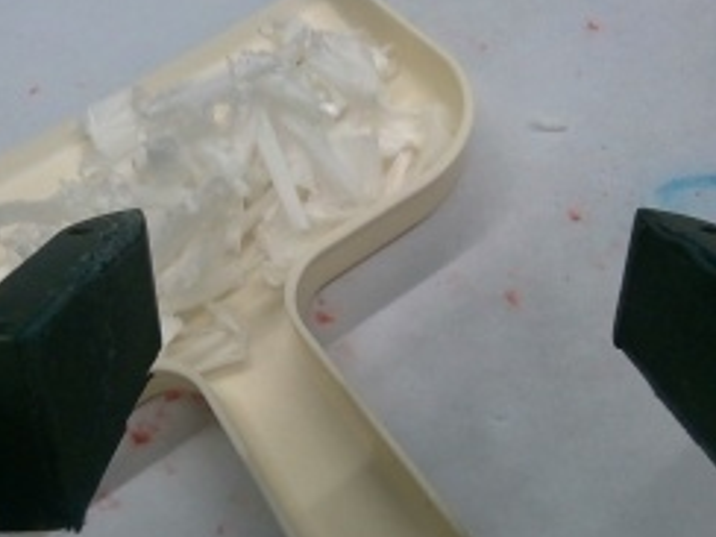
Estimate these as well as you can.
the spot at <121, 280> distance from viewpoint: 9.0 centimetres.
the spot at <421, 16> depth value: 20.9 centimetres.
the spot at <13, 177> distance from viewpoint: 19.1 centimetres.
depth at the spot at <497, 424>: 13.9 centimetres.
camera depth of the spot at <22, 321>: 6.9 centimetres.
